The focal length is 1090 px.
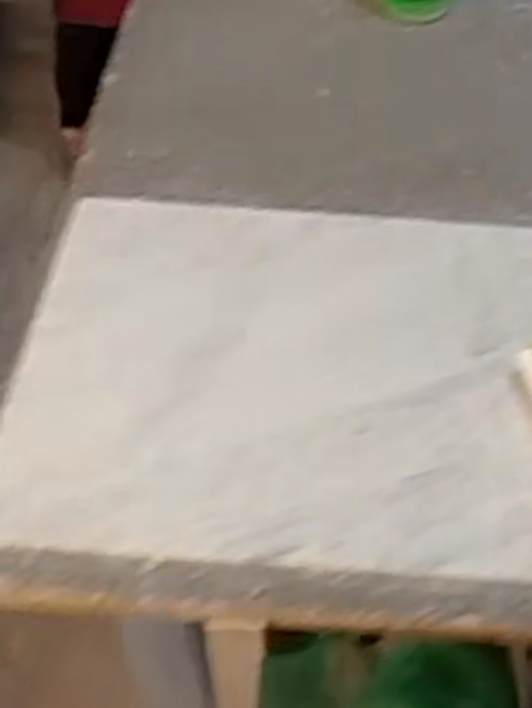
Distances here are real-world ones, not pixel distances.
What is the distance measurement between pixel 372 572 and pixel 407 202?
1.094ft

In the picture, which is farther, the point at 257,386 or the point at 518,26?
the point at 518,26

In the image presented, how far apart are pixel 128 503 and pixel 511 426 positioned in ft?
0.803

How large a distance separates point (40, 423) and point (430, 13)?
566 mm

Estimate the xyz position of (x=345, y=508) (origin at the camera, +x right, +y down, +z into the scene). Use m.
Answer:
(0.049, 0.094, 0.659)

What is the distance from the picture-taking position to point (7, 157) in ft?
7.217

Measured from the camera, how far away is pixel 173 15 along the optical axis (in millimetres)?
1045

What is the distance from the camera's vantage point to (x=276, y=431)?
2.283ft

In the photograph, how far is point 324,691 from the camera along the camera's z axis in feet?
3.563

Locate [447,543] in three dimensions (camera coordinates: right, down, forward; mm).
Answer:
(109, 113, 638)

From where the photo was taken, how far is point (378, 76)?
96.8 cm

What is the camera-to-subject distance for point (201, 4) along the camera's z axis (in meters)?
1.062

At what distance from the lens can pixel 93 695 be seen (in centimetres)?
144.7

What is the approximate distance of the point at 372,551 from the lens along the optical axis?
63.9 centimetres

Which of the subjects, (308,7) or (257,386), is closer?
(257,386)

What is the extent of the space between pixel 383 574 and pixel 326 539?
0.040 m

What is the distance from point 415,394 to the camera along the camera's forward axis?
0.713 m

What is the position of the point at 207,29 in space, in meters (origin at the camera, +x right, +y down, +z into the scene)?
(-0.053, -0.302, 1.025)

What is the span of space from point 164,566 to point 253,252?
26.4cm

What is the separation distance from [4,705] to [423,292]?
36.77 inches
